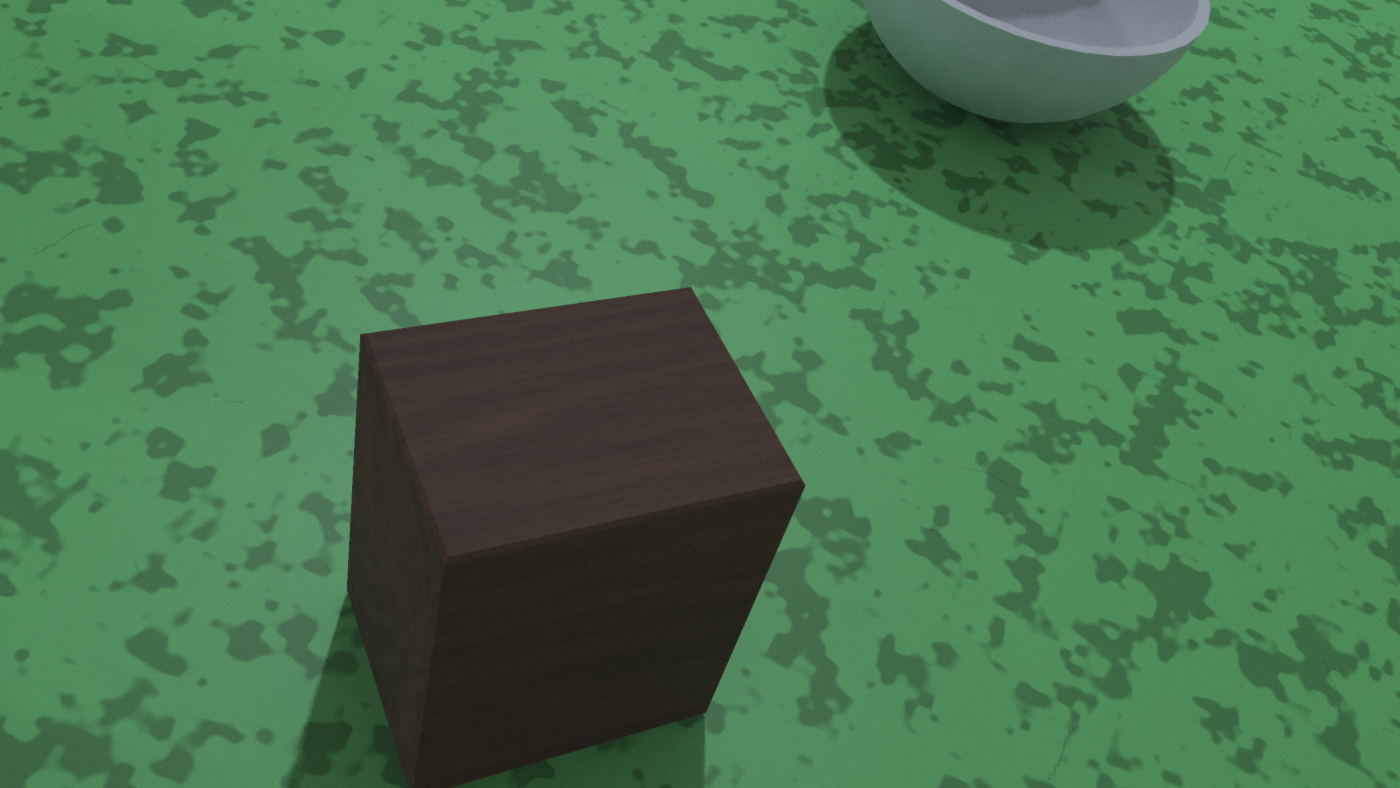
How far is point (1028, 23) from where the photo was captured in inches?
13.90

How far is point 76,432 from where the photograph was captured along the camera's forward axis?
0.684ft

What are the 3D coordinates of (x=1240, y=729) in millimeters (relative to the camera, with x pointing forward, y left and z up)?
(219, -88, -54)

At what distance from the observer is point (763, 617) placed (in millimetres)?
213

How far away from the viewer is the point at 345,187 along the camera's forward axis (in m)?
0.260

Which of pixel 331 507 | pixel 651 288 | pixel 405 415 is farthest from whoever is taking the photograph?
pixel 651 288

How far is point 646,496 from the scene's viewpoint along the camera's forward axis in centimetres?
15.3

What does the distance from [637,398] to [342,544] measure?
6.7cm

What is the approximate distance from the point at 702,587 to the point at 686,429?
21mm

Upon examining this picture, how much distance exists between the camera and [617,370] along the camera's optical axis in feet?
0.543

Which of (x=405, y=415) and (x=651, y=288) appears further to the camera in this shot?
(x=651, y=288)

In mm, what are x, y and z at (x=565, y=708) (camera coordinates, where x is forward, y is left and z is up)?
(178, 18, -42)

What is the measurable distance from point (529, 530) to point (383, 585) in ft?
0.119

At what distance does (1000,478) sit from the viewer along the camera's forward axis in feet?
0.806

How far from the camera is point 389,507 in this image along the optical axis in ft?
0.532

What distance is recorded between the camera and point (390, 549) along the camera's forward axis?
0.166 meters

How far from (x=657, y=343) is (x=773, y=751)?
6.7 centimetres

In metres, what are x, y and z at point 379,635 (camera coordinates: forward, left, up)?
(0.182, 0.043, -0.033)

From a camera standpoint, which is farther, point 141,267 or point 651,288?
point 651,288

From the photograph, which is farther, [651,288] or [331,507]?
[651,288]

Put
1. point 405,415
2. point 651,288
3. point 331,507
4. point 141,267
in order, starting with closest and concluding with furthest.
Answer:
point 405,415, point 331,507, point 141,267, point 651,288

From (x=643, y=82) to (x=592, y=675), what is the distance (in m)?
0.170

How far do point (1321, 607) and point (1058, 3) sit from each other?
17.9cm
